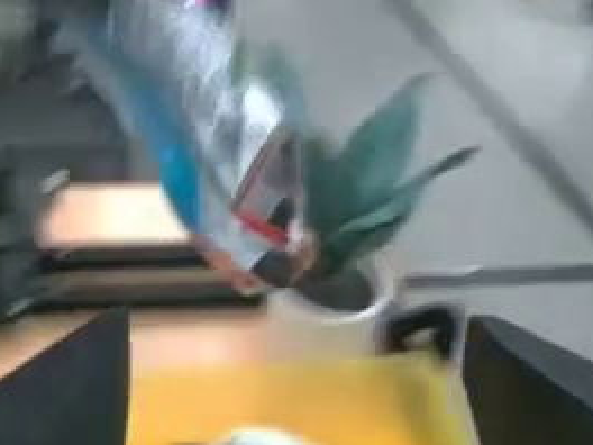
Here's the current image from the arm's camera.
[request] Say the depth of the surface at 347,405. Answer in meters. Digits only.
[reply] 0.562
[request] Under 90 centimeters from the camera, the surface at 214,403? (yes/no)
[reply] yes
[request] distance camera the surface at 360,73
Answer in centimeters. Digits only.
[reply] 310.7
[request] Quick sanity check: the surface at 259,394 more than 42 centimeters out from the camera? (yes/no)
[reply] yes
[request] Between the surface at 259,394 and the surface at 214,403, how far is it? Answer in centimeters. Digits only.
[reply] 3.5
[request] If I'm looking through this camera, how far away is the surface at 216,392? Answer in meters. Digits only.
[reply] 0.545
